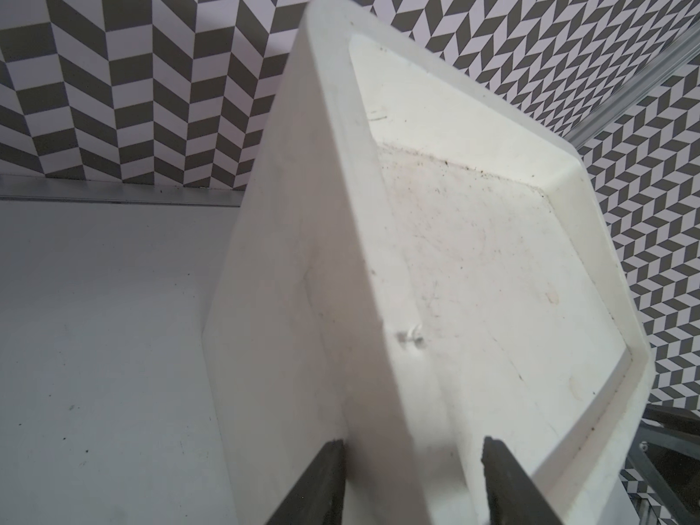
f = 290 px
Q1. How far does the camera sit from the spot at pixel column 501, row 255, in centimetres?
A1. About 17 cm from the camera.

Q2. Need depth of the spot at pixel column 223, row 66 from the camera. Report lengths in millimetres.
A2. Depth: 295 mm.

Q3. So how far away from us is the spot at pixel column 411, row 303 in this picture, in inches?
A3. Roughly 3 in from the viewpoint.

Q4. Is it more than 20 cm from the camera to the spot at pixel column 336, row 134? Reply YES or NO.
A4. NO.

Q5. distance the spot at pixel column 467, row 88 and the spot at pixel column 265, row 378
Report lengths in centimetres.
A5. That's roughly 17 cm.

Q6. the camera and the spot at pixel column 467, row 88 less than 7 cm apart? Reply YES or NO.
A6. NO.

